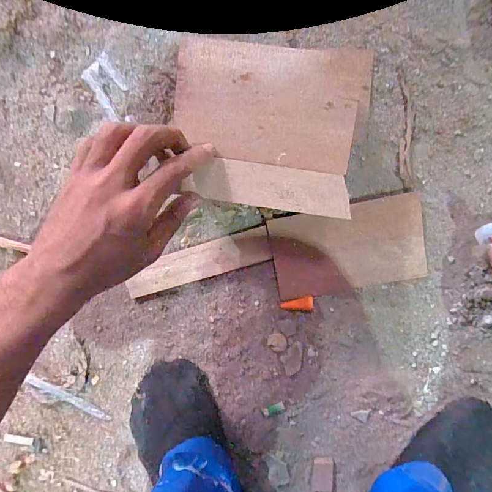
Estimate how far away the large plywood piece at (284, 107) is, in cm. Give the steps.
Edge pixels: (174, 96), (366, 112)
Actual size ≈ 15.3 cm
Apparent size = √((366 - 174)² + (112 - 96)²) = 193 px
Focal length ≈ 370 px
Depth = focal length × actual size / apparent size = 370 × 15.3 / 193 = 29.3 cm
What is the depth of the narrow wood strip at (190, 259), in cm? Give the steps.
Edge pixels: (125, 285), (267, 241)
Actual size ≈ 15.9 cm
Apparent size = √((267 - 125)² + (285 - 241)²) = 149 px
Depth = focal length × actual size / apparent size = 370 × 15.9 / 149 = 39.5 cm
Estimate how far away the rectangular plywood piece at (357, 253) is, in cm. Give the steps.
Edge pixels: (273, 261), (423, 233)
Actual size ≈ 15.8 cm
Apparent size = √((423 - 273)² + (261 - 233)²) = 153 px
Depth = focal length × actual size / apparent size = 370 × 15.8 / 153 = 38.2 cm
